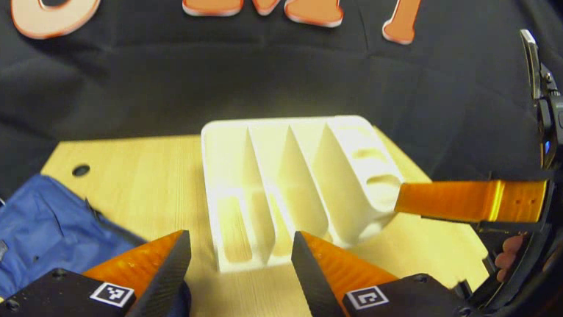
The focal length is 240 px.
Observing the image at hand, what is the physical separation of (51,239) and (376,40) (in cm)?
88.3

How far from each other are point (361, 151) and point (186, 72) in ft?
1.387

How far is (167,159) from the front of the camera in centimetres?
55.7

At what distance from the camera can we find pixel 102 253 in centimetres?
26.5

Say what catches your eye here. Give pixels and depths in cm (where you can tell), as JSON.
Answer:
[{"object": "rack", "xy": [292, 179]}, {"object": "tabletop", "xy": [152, 179], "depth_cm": 49.9}, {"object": "bag", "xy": [42, 231]}]

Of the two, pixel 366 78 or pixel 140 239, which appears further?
pixel 366 78

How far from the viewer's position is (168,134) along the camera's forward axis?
60.9cm

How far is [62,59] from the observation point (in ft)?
1.020

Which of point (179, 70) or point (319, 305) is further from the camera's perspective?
point (179, 70)

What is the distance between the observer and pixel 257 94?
1.915 ft

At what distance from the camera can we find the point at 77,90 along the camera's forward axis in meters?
0.392

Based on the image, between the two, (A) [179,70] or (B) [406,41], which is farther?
(B) [406,41]

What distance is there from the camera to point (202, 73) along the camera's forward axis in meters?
0.486

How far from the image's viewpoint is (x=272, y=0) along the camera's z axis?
1.258 feet

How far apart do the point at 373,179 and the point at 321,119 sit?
0.564 ft

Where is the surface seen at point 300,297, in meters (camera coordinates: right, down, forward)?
(0.046, 0.267, 0.335)

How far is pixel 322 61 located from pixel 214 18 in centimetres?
30.0

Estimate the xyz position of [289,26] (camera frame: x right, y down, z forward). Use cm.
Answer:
(3.1, -33.1, 45.2)
